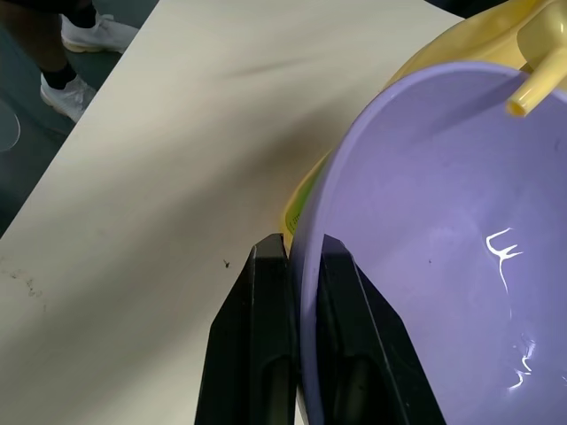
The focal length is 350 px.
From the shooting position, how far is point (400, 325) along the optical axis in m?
0.065

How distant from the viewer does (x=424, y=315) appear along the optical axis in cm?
13.3

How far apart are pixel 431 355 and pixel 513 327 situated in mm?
42

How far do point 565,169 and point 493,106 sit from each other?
0.138 ft

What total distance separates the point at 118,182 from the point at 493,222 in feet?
0.786

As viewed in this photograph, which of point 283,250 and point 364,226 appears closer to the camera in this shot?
point 283,250

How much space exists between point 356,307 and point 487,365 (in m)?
0.111

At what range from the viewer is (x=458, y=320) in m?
0.137

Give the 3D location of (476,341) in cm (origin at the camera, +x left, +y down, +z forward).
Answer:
(-7.9, 5.2, 13.9)

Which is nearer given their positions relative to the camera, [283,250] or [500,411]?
[283,250]

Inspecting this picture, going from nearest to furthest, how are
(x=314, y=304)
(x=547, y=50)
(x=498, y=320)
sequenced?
(x=314, y=304)
(x=547, y=50)
(x=498, y=320)

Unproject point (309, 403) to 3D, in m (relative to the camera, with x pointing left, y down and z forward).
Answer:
(-0.006, 0.036, 0.066)

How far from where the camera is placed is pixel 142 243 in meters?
0.251

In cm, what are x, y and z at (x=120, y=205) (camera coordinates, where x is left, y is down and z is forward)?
(11.6, -0.5, 25.4)

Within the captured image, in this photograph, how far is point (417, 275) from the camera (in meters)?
0.133

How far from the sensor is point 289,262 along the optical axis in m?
0.078

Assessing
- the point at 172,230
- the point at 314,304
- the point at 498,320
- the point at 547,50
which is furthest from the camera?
the point at 172,230

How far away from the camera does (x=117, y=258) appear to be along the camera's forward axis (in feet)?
0.793

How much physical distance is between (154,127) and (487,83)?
9.79 inches

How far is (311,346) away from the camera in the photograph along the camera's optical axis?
0.218 ft

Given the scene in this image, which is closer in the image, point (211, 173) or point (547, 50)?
point (547, 50)

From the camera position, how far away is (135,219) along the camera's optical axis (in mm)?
255
